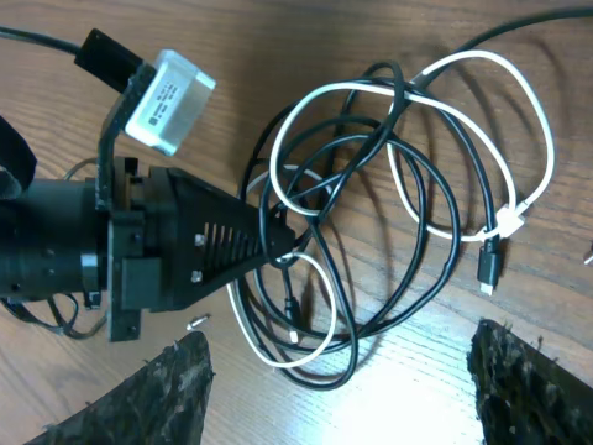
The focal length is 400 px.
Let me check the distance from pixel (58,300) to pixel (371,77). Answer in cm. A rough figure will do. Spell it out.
Forty-two centimetres
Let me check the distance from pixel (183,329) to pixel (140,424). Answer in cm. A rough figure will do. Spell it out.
Thirty-one centimetres
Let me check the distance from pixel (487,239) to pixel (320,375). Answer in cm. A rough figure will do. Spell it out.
Fifteen centimetres
